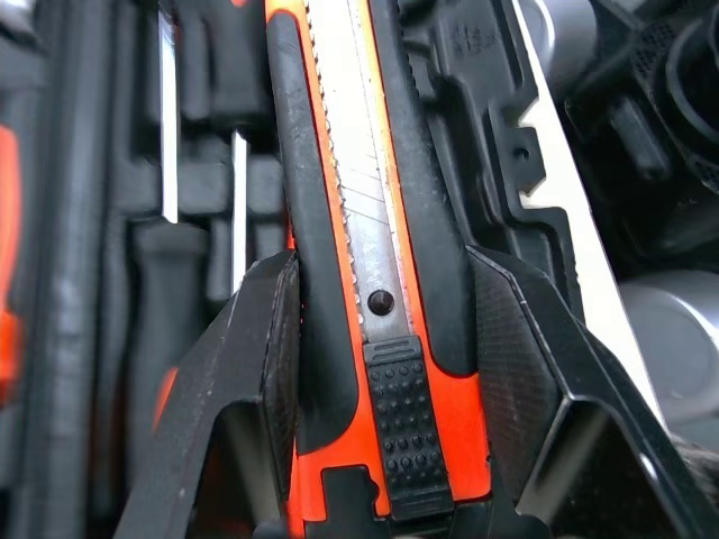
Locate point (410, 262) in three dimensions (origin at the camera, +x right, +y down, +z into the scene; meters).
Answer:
(0.010, -0.001, 0.092)

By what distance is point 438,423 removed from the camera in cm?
8.3

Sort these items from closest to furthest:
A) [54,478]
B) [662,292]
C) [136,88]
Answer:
[54,478], [136,88], [662,292]

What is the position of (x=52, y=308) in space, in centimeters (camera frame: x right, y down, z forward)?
(-7.6, 1.0, 10.7)

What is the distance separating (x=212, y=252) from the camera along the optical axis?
0.388ft

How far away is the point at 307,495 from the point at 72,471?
58 millimetres

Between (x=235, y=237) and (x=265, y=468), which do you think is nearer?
(x=265, y=468)

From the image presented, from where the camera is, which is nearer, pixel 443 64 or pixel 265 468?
pixel 265 468

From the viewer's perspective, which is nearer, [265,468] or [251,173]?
[265,468]

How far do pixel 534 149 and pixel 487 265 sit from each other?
0.055 meters

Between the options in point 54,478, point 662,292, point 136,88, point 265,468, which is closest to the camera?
point 265,468

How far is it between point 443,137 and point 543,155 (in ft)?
0.097

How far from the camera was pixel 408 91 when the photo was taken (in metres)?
0.104

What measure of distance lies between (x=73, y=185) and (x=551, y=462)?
0.416 ft

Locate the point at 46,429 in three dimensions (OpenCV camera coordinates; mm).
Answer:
(-72, 37, 100)

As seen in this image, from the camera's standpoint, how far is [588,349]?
0.063 meters

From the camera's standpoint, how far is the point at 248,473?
0.062m

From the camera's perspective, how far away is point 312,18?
109 mm

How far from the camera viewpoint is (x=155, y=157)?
0.409 ft

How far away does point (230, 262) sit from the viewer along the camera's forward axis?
11.7 centimetres

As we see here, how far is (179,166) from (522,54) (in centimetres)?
10.6

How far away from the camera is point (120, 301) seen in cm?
11.2

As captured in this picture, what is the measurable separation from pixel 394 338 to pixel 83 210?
0.291 feet
